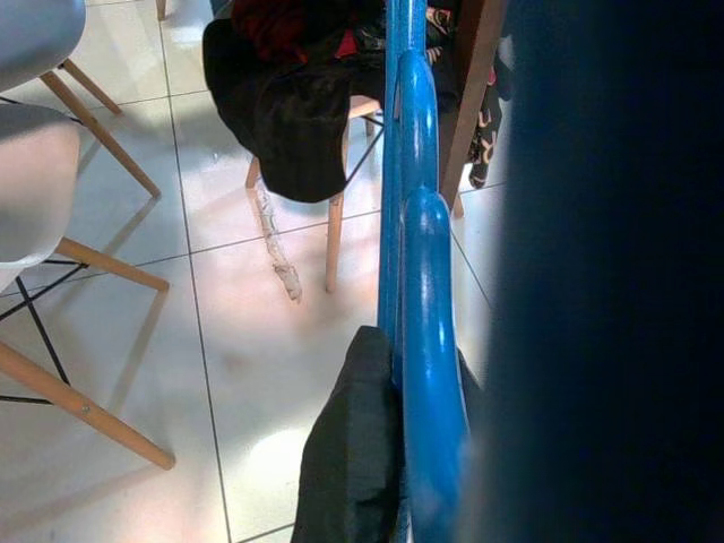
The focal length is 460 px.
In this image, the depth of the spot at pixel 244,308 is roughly 94.8 cm.
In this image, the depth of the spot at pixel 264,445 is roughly 80.2 cm.
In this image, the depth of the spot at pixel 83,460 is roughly 77.6 cm.
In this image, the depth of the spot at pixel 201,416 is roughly 83.3 cm.
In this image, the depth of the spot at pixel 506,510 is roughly 6.5 cm.
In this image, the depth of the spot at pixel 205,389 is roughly 86.1 cm.
